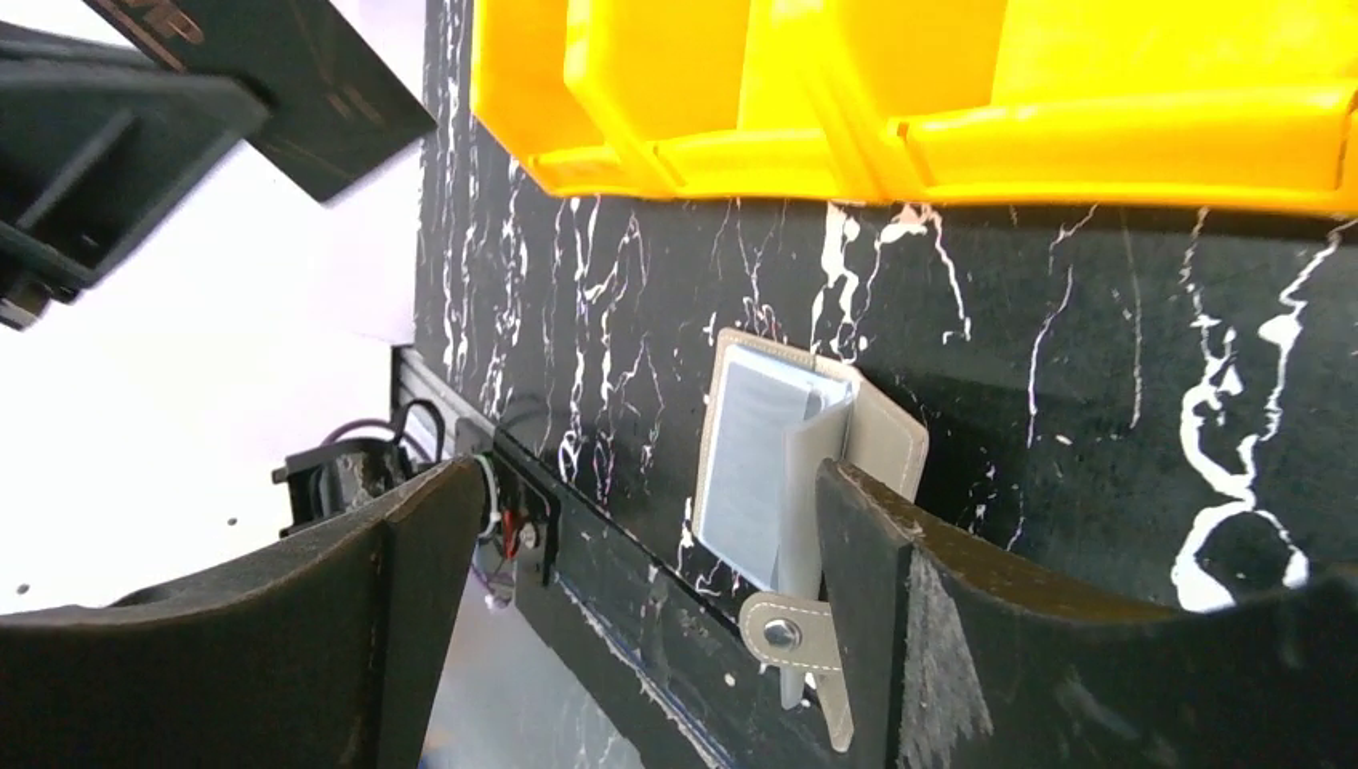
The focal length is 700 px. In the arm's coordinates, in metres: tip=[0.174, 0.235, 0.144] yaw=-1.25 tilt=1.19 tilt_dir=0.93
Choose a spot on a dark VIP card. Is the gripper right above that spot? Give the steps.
Dark VIP card: pixel (281, 44)
Where the gripper would land: (981, 441)
Gap right in the picture: about -0.113 m
Gap up in the picture: about 0.123 m
Picture right, in the arm's axes = (cos(yaw), sin(yaw)) = (cos(-1.25), sin(-1.25)) = (0.315, -0.949)
Picture up, in the arm's axes = (-sin(yaw), cos(yaw)) = (0.949, 0.315)
Move = gap right * picture right + gap up * picture up = -0.113 * (0.315, -0.949) + 0.123 * (0.949, 0.315) = (0.081, 0.146) m
Target = tip + move = (0.174, 0.235) + (0.081, 0.146) = (0.255, 0.381) m
Distance to move = sqrt(0.081^2 + 0.146^2) = 0.167 m
Lined up (within 0.02 m)? 0.167 >= 0.02, so no
